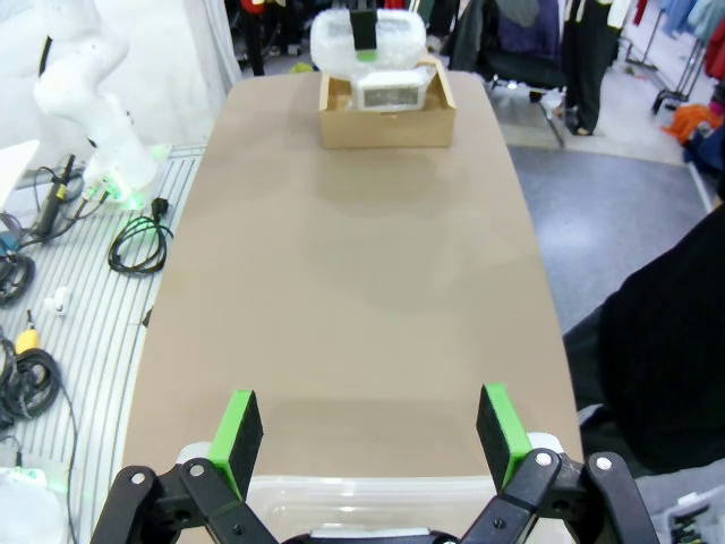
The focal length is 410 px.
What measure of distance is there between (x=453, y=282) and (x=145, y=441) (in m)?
0.481

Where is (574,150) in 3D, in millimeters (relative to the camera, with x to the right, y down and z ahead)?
(1263, -775, 2163)

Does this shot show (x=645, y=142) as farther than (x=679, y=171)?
Yes

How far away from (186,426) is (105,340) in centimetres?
35.2

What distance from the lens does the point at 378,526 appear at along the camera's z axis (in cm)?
40.7

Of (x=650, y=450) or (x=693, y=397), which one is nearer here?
(x=693, y=397)

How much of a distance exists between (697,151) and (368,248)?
2.808m

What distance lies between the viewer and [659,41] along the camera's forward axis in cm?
321.6

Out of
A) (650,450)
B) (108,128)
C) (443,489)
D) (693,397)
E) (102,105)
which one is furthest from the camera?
(108,128)

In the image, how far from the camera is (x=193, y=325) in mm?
555

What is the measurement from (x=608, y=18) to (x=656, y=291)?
2.017 meters

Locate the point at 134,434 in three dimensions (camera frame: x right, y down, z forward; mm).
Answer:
(-306, 206, 466)

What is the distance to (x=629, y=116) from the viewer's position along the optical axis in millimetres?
2423

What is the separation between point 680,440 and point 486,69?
2210 millimetres

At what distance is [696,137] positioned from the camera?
2068mm

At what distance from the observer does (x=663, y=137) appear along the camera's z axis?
231.6cm

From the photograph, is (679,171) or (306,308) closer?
(306,308)

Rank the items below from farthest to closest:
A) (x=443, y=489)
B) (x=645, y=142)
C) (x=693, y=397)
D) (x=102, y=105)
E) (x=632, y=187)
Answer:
(x=645, y=142) > (x=632, y=187) > (x=102, y=105) > (x=693, y=397) > (x=443, y=489)

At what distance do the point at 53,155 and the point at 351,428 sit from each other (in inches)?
96.91

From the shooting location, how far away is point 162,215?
843 millimetres

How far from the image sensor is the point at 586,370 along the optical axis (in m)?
0.722

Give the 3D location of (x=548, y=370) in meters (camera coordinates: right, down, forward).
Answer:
(0.248, 0.120, 0.507)

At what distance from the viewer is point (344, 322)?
553 mm
